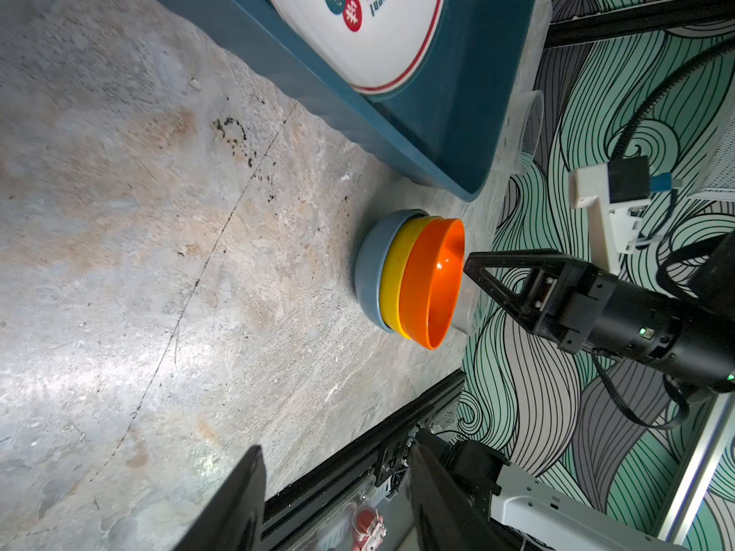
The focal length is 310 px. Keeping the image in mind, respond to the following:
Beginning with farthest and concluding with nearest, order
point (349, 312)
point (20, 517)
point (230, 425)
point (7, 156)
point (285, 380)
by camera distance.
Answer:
point (349, 312) → point (285, 380) → point (230, 425) → point (20, 517) → point (7, 156)

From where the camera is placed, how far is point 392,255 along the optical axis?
0.871ft

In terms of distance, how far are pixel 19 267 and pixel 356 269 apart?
0.739 ft

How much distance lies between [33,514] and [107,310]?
0.100m

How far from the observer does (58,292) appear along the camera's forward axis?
0.413 feet

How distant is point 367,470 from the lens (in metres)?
0.445

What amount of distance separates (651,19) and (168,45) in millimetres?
850

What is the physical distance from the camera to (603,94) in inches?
26.78

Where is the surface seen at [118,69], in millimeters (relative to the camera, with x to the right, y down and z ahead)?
(-110, -85, 128)

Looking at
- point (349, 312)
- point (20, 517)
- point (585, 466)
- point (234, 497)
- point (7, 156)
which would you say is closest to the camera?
point (234, 497)

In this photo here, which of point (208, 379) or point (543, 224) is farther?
point (543, 224)

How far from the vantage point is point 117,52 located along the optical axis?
0.127 m

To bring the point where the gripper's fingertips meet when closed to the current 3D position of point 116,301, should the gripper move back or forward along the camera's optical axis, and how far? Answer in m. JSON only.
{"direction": "forward", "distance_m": 0.053}

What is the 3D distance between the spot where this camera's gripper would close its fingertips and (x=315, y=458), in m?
0.278

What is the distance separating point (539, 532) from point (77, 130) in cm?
55.7

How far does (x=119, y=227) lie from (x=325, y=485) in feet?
1.120

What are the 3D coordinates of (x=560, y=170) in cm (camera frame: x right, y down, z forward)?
(41.0, -21.1, 71.5)

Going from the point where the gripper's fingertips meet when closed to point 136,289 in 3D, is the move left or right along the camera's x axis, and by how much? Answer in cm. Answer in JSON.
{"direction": "left", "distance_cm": 11.2}

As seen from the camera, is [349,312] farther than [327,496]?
No

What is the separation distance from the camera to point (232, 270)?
0.197 meters

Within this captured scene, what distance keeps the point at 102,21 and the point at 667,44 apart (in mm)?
882

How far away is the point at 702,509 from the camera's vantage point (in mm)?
592

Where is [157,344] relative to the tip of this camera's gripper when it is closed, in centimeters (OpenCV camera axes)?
(-11.1, -1.6, 7.4)

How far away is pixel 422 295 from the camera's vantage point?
0.249m

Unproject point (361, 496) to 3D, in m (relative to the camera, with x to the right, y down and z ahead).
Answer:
(-0.010, 0.295, 0.436)

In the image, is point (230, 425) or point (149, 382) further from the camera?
point (230, 425)

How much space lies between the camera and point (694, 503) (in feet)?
1.904
